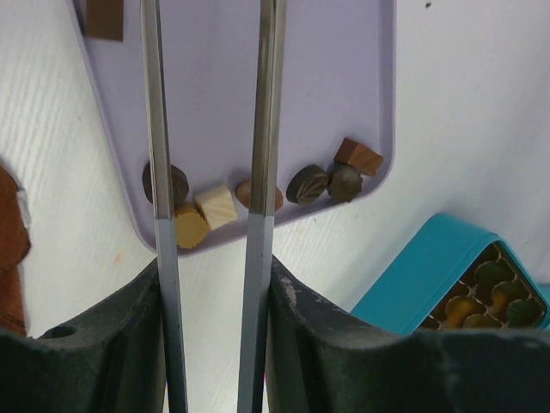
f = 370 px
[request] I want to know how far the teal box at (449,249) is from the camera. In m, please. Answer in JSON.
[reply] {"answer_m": 0.336}
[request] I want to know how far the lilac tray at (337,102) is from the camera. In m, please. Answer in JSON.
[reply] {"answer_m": 0.289}
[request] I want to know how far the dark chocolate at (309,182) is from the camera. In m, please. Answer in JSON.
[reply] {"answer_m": 0.287}
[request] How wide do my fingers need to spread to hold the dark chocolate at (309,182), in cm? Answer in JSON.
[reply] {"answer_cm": 3.4}
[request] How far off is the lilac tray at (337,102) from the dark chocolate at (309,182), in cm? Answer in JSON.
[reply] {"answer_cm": 6.6}
